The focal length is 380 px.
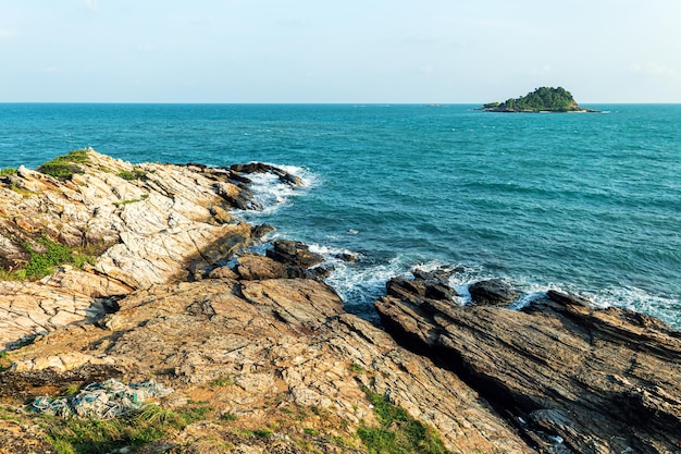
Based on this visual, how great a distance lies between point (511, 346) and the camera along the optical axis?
20.8 metres

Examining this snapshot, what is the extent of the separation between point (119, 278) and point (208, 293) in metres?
7.38

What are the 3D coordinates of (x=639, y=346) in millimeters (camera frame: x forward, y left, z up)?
(20578, -16118, -6459)

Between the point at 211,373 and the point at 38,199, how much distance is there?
81.9 ft

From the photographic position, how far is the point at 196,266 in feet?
103

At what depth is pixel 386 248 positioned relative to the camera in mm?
39031

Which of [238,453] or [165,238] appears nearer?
[238,453]

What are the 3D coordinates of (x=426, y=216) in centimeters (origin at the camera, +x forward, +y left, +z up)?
(4819, -1093, 137)

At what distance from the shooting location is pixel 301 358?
17953 mm

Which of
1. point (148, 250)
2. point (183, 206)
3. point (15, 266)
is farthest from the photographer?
point (183, 206)

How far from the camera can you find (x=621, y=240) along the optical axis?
131 feet

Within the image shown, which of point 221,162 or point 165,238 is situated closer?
point 165,238

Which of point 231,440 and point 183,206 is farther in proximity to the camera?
point 183,206

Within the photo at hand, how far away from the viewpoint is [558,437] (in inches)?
639

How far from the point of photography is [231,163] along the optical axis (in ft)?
249

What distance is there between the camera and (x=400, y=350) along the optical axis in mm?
20859

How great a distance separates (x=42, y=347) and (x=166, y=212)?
20.7 meters

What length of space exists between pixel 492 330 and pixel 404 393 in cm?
775

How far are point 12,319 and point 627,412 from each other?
101 feet

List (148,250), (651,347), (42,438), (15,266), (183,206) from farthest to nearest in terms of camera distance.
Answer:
(183,206), (148,250), (15,266), (651,347), (42,438)

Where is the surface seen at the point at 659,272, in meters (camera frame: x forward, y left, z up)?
(33.50, -28.05, -4.01)

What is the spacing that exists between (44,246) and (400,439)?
88.8 ft

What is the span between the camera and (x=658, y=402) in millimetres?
16031
